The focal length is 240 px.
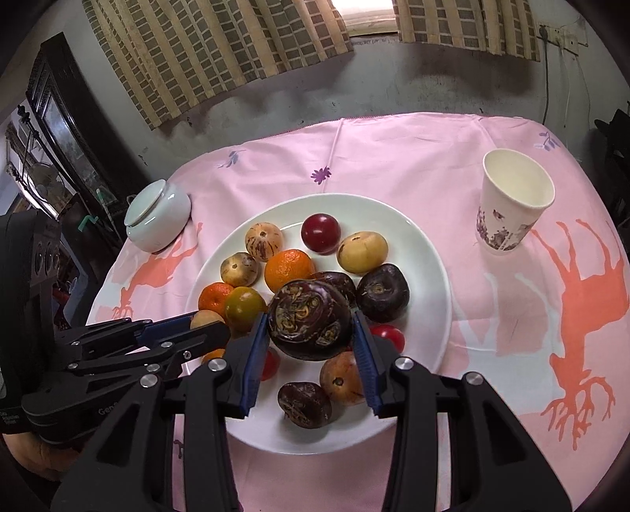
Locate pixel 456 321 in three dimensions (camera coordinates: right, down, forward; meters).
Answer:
(0.124, 0.055, 0.177)

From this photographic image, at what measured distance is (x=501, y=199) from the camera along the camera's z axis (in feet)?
0.46

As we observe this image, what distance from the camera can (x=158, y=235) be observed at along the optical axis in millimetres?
353

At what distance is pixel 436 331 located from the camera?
0.518 ft

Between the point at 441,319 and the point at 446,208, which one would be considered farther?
the point at 446,208

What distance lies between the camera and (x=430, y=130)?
31.3 centimetres

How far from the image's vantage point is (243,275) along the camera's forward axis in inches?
9.64

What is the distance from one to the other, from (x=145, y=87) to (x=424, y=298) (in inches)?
48.39

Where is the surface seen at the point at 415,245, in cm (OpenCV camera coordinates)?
(9.3, -1.1, 20.5)

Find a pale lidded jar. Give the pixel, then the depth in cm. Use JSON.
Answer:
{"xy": [158, 215], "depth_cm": 34.0}

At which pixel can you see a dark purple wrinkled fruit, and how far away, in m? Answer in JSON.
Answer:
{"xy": [310, 323], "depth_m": 0.106}

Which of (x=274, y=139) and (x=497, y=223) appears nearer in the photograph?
(x=497, y=223)

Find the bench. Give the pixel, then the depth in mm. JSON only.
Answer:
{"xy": [414, 166], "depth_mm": 284}

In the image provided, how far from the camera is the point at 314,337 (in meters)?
0.10

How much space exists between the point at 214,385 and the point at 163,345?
72 mm

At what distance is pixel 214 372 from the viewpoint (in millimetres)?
71

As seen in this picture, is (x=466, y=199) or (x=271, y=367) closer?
(x=271, y=367)

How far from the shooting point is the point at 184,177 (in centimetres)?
50.6

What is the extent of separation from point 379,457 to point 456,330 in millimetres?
124

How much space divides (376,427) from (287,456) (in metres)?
0.09
